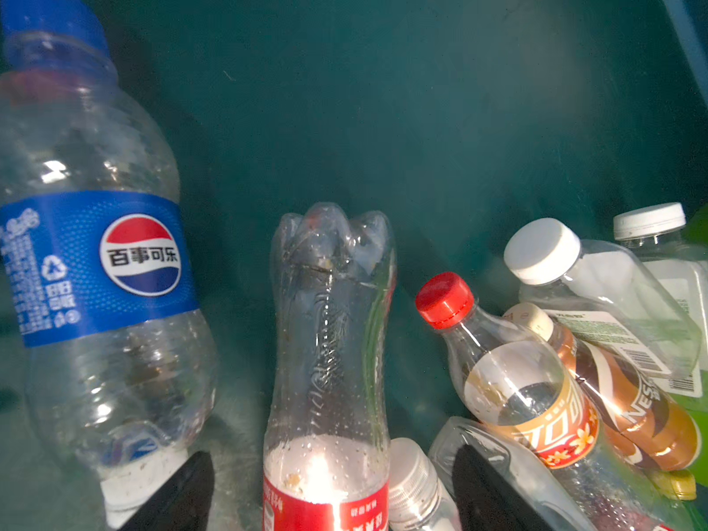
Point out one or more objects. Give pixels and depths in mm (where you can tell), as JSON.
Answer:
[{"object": "clear red-labelled bottle", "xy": [327, 344]}, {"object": "blue-labelled Pepsi bottle", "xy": [95, 257], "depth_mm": 89}]

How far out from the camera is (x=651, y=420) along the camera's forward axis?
21.7 cm

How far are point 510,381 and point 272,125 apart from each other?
0.19 m

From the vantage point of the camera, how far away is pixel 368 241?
0.449ft

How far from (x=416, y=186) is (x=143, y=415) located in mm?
193

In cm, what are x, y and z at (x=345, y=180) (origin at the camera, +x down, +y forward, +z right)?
(-4.9, 19.0, -0.7)

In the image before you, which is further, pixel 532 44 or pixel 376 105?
pixel 532 44

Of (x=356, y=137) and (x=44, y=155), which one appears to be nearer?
(x=44, y=155)

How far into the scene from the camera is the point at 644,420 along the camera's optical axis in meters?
0.22

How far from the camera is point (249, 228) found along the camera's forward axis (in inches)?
6.41

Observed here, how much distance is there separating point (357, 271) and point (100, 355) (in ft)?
0.32

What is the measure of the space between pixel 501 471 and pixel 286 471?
0.409ft

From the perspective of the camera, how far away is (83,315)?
8.5 cm

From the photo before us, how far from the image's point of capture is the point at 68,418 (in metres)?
0.08

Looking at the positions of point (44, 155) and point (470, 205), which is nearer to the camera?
point (44, 155)

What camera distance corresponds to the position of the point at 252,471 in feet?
0.51

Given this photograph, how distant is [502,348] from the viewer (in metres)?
0.18

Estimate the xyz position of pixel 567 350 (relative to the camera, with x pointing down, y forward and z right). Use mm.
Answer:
(56, 216, 146)
